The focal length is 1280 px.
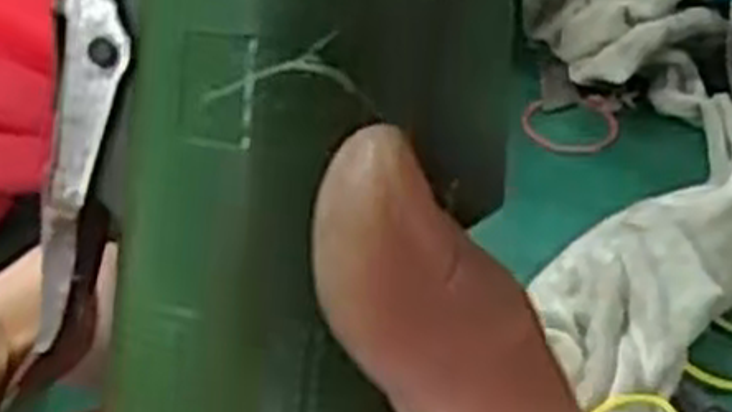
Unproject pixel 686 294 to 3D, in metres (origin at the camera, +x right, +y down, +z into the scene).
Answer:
(0.114, 0.031, 0.459)

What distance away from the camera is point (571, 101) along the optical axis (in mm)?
607

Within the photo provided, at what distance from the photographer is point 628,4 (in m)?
0.595

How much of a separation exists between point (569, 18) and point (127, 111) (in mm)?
483

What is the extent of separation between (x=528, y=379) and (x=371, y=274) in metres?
0.025

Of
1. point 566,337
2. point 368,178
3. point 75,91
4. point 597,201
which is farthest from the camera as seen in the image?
point 597,201

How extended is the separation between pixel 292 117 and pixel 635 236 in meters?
0.355

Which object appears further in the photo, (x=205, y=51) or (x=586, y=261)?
(x=586, y=261)

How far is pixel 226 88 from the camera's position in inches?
5.79

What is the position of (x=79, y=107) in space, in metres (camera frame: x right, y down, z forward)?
(-0.036, -0.012, 0.159)

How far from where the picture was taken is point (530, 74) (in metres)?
0.622

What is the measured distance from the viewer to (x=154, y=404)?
6.28 inches

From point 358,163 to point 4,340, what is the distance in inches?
2.56

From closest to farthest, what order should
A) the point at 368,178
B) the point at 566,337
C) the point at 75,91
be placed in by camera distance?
the point at 368,178 < the point at 75,91 < the point at 566,337

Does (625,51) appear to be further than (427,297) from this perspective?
Yes

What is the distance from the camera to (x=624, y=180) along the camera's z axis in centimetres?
55.2

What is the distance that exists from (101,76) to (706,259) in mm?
364

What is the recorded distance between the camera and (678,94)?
59.4 cm

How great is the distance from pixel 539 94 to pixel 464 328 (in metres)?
0.482

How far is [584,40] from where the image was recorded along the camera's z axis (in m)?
0.608

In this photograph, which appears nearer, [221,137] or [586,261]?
[221,137]

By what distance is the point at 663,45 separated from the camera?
23.21 inches

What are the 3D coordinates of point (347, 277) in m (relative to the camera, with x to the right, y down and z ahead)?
(-0.002, 0.008, 0.137)
